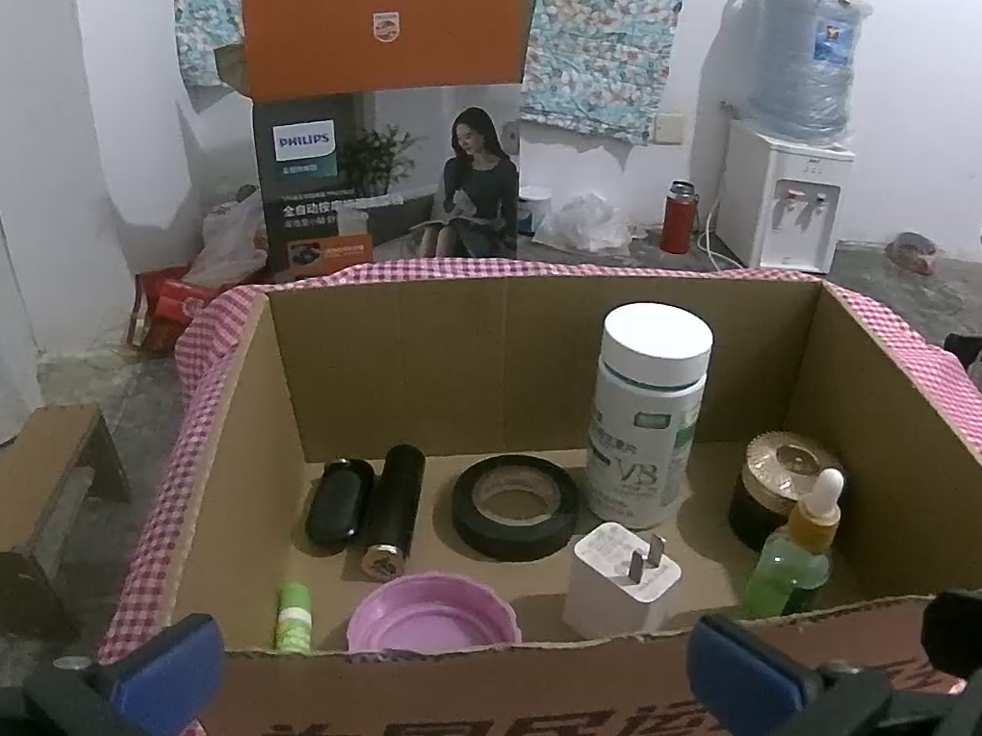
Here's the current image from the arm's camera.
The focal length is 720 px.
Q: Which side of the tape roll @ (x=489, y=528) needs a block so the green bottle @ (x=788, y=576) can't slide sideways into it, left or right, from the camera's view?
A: right
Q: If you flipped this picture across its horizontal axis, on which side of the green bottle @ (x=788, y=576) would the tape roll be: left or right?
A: left
